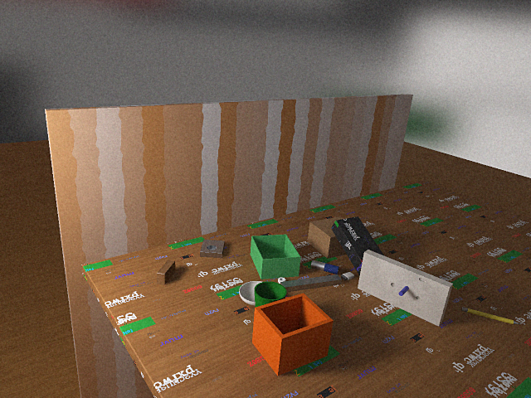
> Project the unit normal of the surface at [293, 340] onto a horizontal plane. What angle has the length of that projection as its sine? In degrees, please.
90°
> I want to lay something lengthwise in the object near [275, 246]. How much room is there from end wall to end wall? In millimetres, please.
118 mm
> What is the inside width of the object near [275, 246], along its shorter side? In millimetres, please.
93 mm
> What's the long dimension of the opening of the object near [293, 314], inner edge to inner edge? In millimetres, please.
96 mm
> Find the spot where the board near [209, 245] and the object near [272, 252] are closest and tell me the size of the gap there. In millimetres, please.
73 mm
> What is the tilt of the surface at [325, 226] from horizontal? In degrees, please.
1°
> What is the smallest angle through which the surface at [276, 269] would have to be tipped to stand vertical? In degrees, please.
0°
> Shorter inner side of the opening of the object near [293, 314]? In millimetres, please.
79 mm
